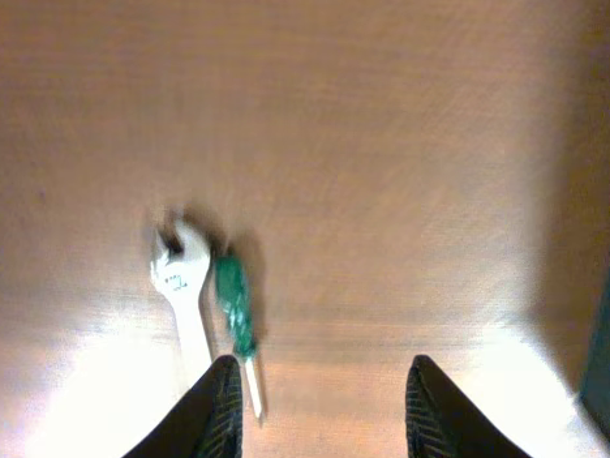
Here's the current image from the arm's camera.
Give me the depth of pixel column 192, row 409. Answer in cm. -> 7.3 centimeters.
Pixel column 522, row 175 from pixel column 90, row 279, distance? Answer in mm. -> 275 millimeters.
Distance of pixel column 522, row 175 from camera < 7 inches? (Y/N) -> N.
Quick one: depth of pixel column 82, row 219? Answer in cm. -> 27.2 centimeters.
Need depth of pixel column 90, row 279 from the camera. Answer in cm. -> 28.6 centimeters.
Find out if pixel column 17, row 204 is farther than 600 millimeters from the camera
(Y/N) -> N.
